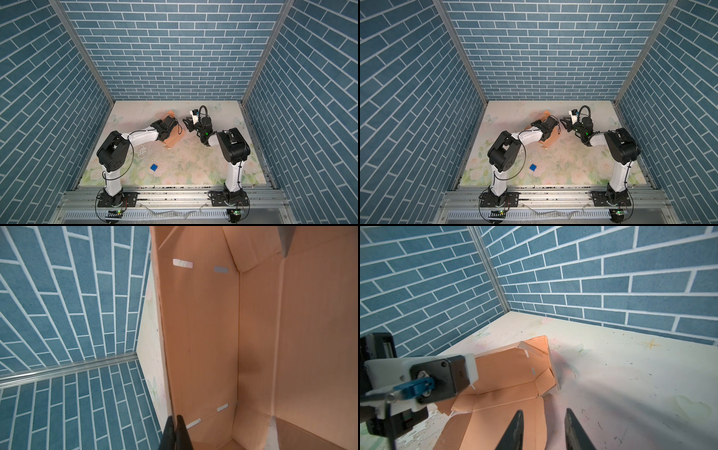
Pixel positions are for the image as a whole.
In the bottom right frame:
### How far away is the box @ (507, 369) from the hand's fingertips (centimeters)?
17.6 centimeters

